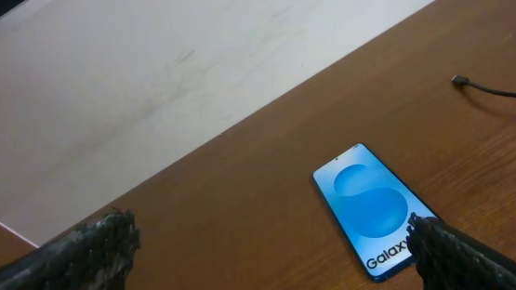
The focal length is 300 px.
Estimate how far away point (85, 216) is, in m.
0.671
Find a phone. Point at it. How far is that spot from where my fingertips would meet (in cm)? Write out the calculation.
Where the fingertips would meet: pixel (276, 230), depth ≈ 9.5 cm
Phone: pixel (373, 202), depth ≈ 29.5 cm
Ahead = object depth − fingertip depth = 29.5 − 9.5 = 20.0 cm
Right of the fingertips ≈ 9.3 cm
Down from the fingertips ≈ 4.3 cm
Distance = √(ahead² + right² + down²) = √(20.0² + 9.3² + 4.3²) = 22.5 cm
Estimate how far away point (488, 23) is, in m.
0.454
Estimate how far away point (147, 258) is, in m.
0.431
